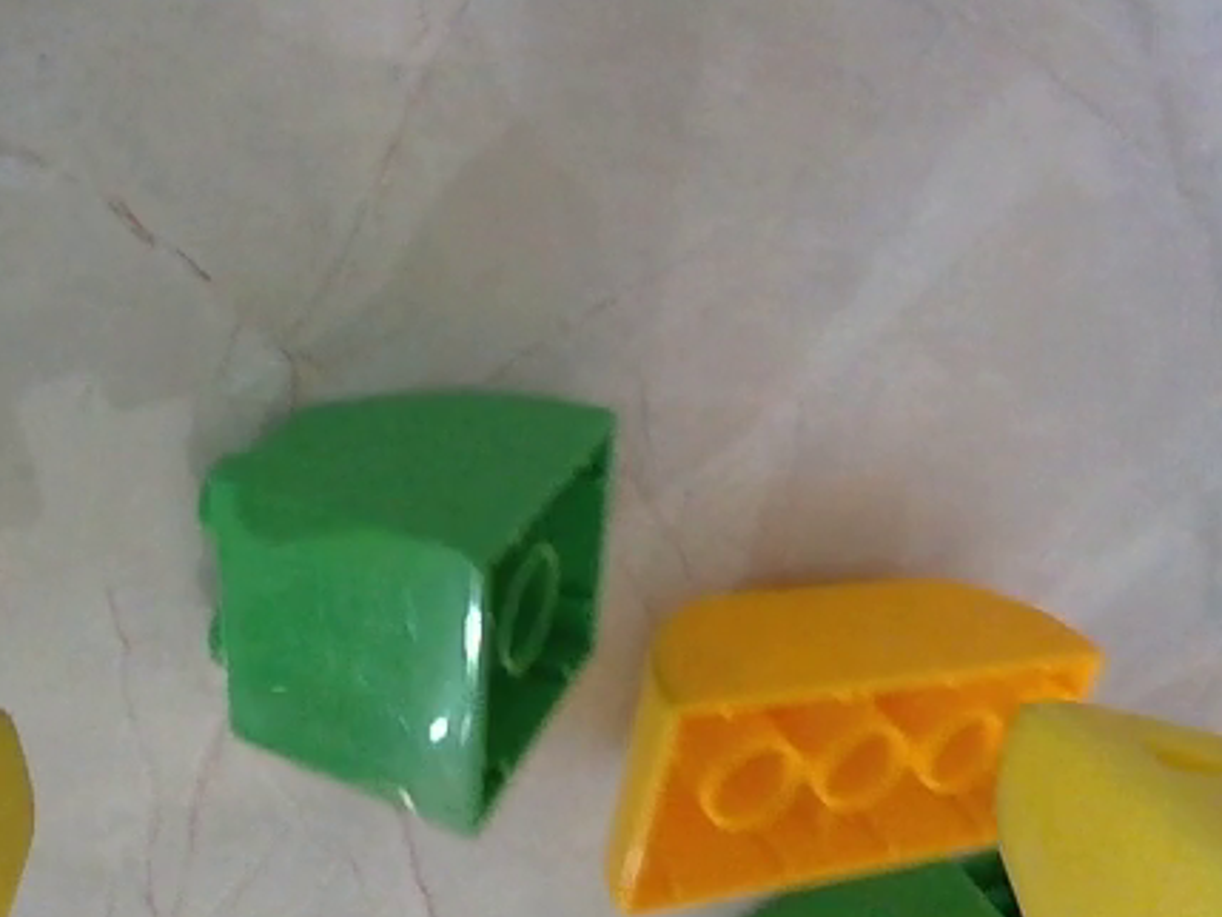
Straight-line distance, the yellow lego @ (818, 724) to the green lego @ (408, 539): 6.6 centimeters.
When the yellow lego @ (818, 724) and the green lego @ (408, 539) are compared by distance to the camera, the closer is the green lego.
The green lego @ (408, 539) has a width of 3.8 centimeters.
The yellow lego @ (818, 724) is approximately 3.7 centimeters in width.
